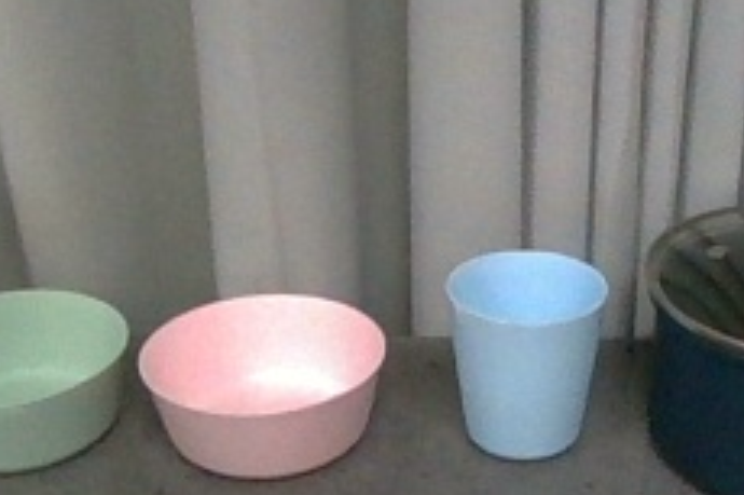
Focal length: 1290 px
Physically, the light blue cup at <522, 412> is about 10.3 cm in length.
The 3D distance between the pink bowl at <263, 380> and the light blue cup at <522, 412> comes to 14.3 cm.
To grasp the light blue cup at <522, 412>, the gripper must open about 6.2 cm.
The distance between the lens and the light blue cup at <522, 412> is 60.0 cm.
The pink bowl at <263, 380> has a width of 11.1 cm.
